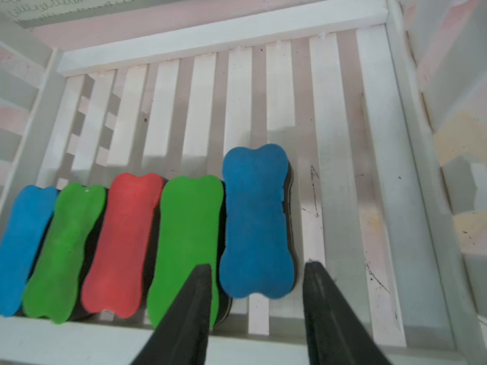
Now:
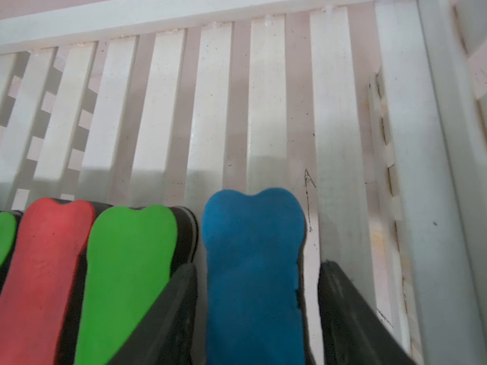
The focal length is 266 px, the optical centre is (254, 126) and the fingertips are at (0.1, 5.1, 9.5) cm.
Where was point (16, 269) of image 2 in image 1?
[108, 220]
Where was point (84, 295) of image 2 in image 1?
[159, 235]
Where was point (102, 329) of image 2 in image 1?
[174, 255]
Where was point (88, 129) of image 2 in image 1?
[146, 129]
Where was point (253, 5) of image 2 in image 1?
[267, 34]
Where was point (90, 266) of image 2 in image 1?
[162, 216]
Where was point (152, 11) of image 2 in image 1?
[193, 40]
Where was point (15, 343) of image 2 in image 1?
[113, 268]
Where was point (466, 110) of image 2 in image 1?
[414, 99]
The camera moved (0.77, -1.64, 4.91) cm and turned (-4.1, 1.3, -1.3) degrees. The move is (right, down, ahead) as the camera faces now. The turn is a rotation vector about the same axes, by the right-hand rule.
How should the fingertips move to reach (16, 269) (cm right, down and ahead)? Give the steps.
Same point in image 1: (108, 220)
Lens distortion: small
Corrected for the turn = (108, 220) rotated by (4.1, -1.3, 1.3) degrees = (101, 197)
Disparity in x = 101 - 16 = 85 px
Pixels from centre = 101 - 254 = -153 px
Depth = (focal length * move right - pixels from centre * move ahead) / disparity = (266 * 0.77 - (-153) * 4.91) / 85 = (204.82 - (-751.23)) / 85 = 956.05 / 85 = 11.2 cm
Right of the camera ≈ -10.0 cm
Down from the camera ≈ 5.6 cm
From the fingertips = (right, down, depth) - fingertips = (-10.0, 5.6, 11.2) - (0.1, 5.1, 9.5) = (-10.1, 0.5, 1.7) cm
Is that point where the fingertips would close? no
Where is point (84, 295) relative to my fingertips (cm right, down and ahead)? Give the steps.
Same point in image 1: (159, 235)
Lens distortion: small
Corrected for the turn = (159, 235) rotated by (4.1, -1.3, 1.3) degrees = (153, 212)
Disparity in y = 212 - 295 = -83 px
Pixels from centre = 212 - 126 = 86 px
Depth = (focal length * move down - pixels from centre * move ahead) / disparity = (266 * (-1.64) - 86 * 4.91) / (-83) = (-436.24 - 422.26) / (-83) = -858.5 / (-83) = 10.3 cm
Right of the camera ≈ -6.6 cm
Down from the camera ≈ 6.1 cm
From the fingertips = (right, down, depth) - fingertips = (-6.6, 6.1, 10.3) - (0.1, 5.1, 9.5) = (-6.7, 1.0, 0.8) cm
Is that point where the fingertips would close? no
